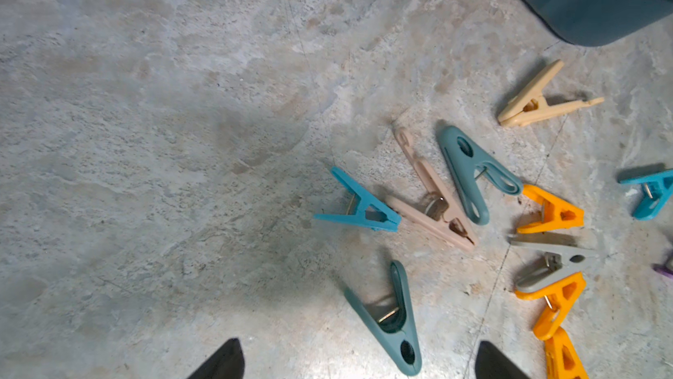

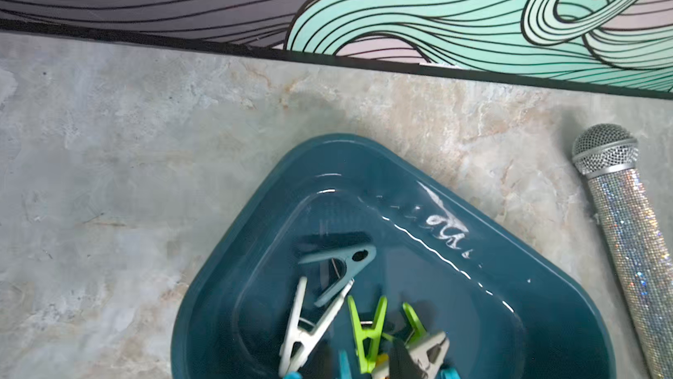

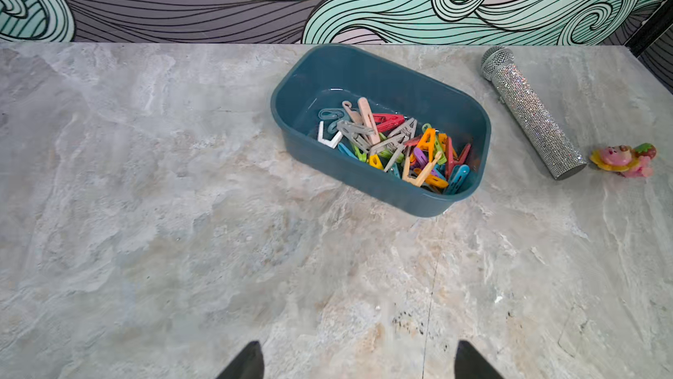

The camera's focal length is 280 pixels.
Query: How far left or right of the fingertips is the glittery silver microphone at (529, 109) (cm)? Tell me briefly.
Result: Looks like 25.3 centimetres right.
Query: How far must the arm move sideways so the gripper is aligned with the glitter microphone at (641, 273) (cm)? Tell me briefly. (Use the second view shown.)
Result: Approximately 25.6 centimetres right.
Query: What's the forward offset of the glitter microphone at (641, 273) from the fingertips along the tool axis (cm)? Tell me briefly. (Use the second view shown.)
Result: 12.8 centimetres more.
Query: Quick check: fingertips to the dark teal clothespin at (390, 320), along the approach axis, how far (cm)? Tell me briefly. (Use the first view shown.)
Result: About 4.6 centimetres, forward only.
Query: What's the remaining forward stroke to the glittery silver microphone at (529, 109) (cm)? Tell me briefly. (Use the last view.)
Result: Close to 35.4 centimetres.
